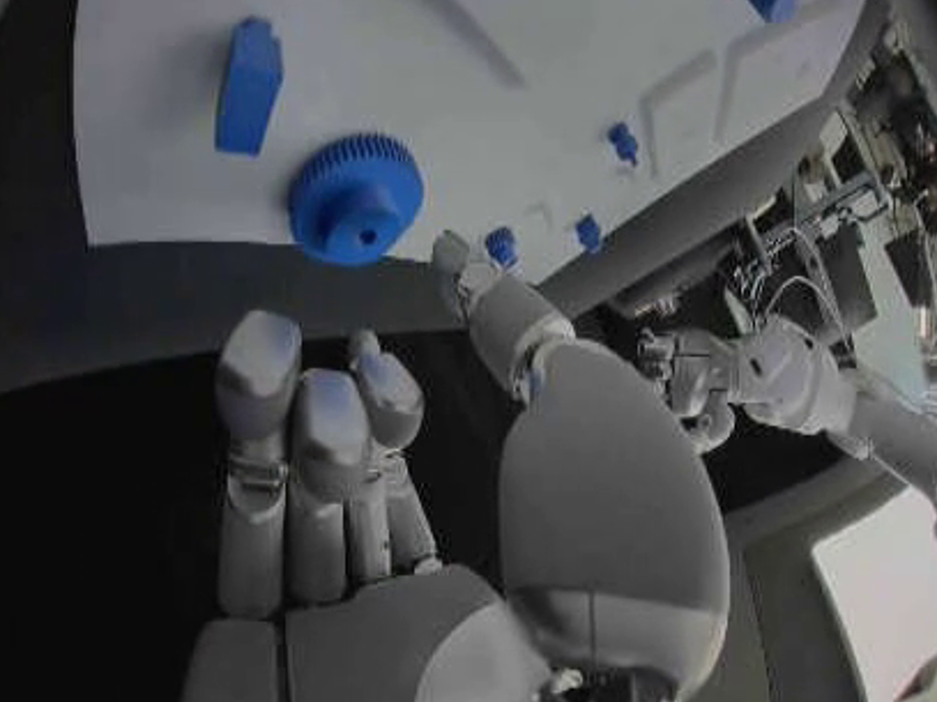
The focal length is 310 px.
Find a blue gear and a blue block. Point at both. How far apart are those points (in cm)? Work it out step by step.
Blue gear: at (357, 194), depth: about 11.2 cm
Blue block: at (254, 74), depth: about 4.7 cm
Difference in the image plane: about 1.0 cm
Depth difference = 11.2 - 4.7 = 6.5 cm
Straight-line distance = sqrt(difference in the image plane^2 + depth difference^2) = sqrt(1.0^2 + 6.5^2) = 6.6 cm
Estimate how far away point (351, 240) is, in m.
0.125
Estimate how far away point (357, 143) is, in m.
0.103
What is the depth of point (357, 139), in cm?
10.4
